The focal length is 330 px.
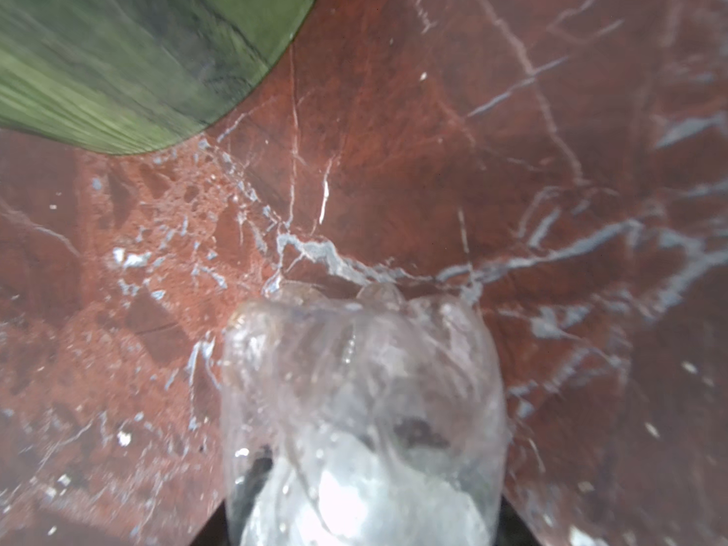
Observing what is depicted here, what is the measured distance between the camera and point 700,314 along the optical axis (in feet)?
0.294

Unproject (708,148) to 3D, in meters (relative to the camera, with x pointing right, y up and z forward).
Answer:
(0.090, 0.031, 0.089)

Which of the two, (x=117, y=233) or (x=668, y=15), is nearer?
(x=668, y=15)

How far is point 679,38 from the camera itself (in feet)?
0.298

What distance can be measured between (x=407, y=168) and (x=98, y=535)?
19.6cm

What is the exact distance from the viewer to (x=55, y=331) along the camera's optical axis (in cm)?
14.8

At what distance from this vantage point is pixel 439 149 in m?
0.106

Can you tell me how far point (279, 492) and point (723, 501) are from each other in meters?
0.116

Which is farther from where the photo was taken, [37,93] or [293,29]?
[293,29]

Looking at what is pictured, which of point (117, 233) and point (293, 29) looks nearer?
point (293, 29)

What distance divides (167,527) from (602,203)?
0.192 metres

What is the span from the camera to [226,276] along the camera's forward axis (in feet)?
0.413

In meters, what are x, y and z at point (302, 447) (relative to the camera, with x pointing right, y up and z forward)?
(-0.012, -0.032, 0.064)

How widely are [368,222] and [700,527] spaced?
12.2 cm

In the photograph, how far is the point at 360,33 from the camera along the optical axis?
11.2 cm

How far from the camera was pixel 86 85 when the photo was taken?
89 millimetres

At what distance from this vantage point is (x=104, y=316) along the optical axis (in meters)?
0.141
